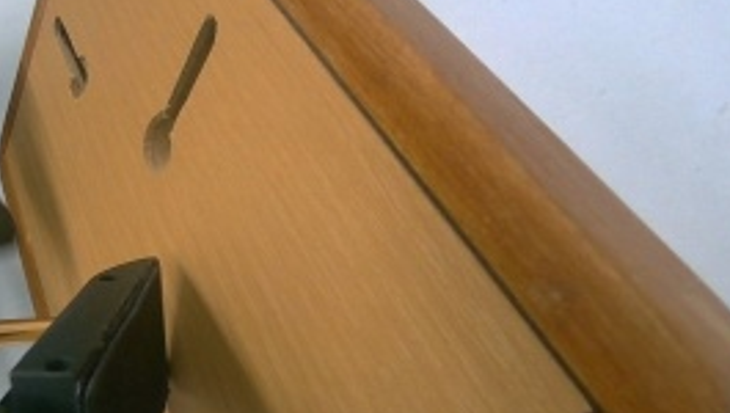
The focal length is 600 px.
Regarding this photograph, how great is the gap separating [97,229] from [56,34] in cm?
6.1

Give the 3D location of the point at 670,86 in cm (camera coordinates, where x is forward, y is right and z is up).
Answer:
(15.5, 7.2, 2.8)

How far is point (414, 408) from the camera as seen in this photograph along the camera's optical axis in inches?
2.70

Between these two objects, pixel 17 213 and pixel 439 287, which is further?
pixel 17 213

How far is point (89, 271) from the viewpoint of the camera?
0.451 feet

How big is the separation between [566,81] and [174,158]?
10.6 cm

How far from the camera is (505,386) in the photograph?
0.06 meters

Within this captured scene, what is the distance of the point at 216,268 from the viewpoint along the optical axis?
0.09 meters

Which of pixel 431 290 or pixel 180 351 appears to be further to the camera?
pixel 180 351

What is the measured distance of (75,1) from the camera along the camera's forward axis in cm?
14.6

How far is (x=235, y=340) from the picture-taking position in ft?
0.29

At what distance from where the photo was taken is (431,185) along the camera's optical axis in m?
0.07

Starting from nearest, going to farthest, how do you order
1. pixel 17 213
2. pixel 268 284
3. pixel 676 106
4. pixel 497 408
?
pixel 497 408 < pixel 268 284 < pixel 676 106 < pixel 17 213

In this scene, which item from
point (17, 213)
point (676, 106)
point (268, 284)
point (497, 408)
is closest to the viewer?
point (497, 408)

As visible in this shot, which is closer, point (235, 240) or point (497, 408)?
point (497, 408)

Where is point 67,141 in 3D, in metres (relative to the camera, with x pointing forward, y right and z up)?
(0.152, -0.079, 0.017)

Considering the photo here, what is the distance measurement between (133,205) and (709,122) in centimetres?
13.0

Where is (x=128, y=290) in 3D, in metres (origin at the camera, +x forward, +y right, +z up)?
(0.084, -0.035, -0.012)

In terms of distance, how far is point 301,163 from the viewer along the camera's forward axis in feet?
0.27

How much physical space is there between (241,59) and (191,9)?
0.053 feet

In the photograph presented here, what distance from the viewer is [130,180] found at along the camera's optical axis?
11.8cm

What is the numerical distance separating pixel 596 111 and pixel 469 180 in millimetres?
102

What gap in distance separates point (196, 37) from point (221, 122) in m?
0.02
